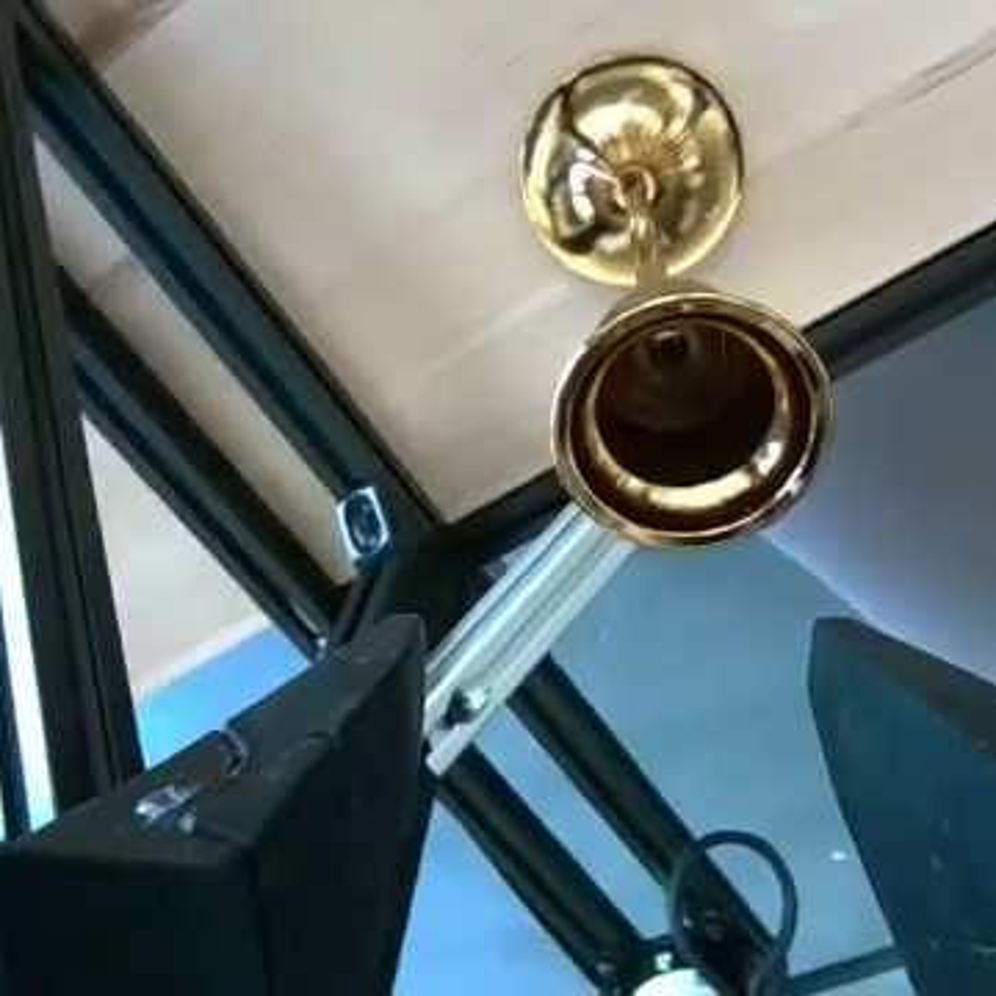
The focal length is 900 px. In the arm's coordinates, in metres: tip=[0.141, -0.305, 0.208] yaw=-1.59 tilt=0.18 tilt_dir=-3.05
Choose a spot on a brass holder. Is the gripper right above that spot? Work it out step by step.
Brass holder: at (690, 405)
Going straight down, the gripper lands at: (556, 250)
Error right in the image ≈ 0.011 m
Error up in the image ≈ 0.024 m (as if seen from straight overhead; perspective puts the point's pixel below the landing spot)
Image right, in the arm's axes = (cos(yaw), sin(yaw)) = (cos(-1.59), sin(-1.59)) = (-0.019, -1.000)
Image up, in the arm's axes = (-sin(yaw), cos(yaw)) = (1.000, -0.019)
Move = error right · image right + error up · image up = 0.011 · (-0.019, -1.000) + 0.024 · (1.000, -0.019) = (0.024, -0.011) m
New position = tip + move = (0.141, -0.305) + (0.024, -0.011) = (0.165, -0.316) m
Length of the move = √(0.024² + (-0.011)²) = 0.026 m
Lined up (within 0.02 m)? 0.026 ≥ 0.02, so no
